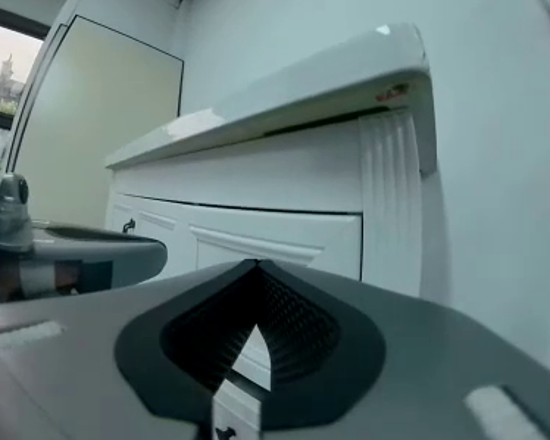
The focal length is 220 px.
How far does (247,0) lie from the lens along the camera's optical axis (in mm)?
953

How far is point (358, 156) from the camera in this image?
20.2 centimetres

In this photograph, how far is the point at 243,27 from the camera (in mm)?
977

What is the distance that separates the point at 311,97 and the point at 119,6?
95.47 inches

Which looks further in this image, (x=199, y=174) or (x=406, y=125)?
(x=199, y=174)

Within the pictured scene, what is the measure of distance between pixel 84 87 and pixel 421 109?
1.62 m

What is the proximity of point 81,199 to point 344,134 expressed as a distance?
4.337ft

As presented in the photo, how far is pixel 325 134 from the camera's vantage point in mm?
220

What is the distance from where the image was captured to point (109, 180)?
1.07 meters

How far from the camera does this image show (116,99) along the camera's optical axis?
1070mm

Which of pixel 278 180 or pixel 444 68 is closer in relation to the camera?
pixel 278 180

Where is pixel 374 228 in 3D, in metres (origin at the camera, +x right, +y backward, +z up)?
(0.090, -0.198, -0.011)

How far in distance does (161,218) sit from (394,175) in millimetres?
453

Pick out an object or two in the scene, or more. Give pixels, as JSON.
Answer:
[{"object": "small black knob", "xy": [225, 433]}]

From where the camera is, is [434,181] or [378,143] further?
[434,181]

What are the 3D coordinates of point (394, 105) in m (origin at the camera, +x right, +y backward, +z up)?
(0.113, -0.171, 0.099)

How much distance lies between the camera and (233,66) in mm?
1033

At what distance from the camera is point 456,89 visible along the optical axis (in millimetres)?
441
